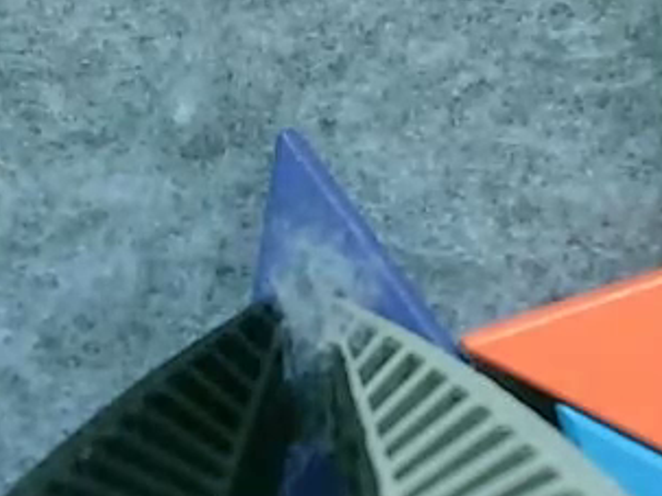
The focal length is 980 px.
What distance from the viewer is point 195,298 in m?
0.13

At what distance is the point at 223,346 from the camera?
0.12 meters

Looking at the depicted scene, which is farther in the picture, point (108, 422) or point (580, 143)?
point (580, 143)

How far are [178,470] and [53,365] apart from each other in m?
0.04

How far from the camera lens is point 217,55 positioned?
134mm

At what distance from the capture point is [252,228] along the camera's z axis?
0.437 ft

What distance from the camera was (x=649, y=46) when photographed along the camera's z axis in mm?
127

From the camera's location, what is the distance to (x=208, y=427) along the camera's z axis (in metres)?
0.10

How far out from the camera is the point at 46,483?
0.311 ft

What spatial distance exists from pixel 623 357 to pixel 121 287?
0.07 metres

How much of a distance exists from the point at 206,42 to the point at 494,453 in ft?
0.23

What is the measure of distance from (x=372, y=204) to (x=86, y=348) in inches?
1.70

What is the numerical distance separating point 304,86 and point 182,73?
0.02m

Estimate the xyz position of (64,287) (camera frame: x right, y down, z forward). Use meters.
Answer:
(-0.036, 0.005, 0.136)

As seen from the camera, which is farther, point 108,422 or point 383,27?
point 383,27

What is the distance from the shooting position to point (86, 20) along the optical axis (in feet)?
0.45

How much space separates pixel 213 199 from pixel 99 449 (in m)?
0.04

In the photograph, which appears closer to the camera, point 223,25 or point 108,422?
point 108,422

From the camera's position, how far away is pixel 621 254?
0.419 feet

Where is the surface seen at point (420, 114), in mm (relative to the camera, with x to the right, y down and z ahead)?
(12, -18, 131)

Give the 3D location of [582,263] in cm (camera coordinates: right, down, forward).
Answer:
(3.3, 0.2, 12.8)
